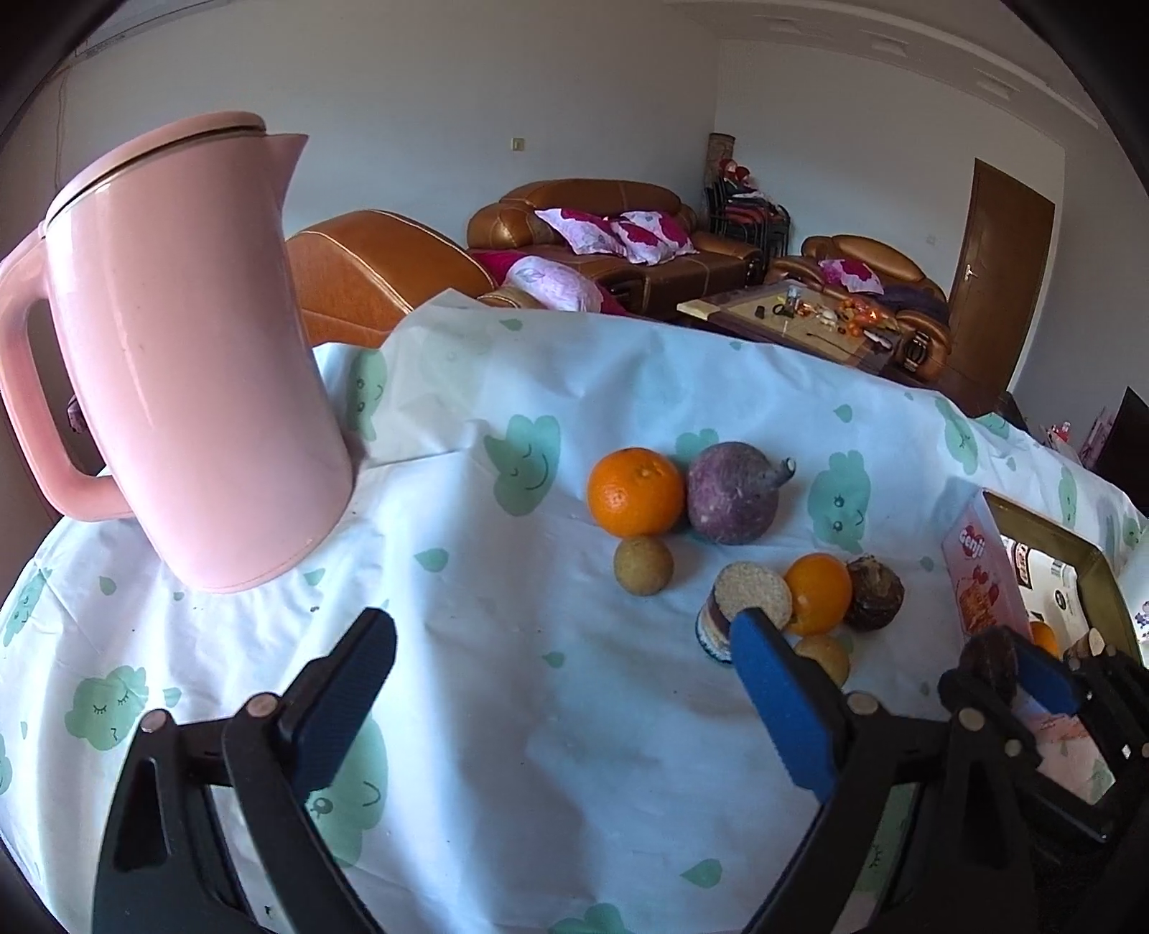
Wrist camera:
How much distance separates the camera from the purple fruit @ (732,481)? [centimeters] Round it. 19 centimeters
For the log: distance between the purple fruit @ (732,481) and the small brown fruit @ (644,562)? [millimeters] 56 millimeters
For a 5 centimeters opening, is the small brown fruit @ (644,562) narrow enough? yes
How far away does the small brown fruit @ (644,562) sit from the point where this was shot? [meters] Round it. 0.18 meters
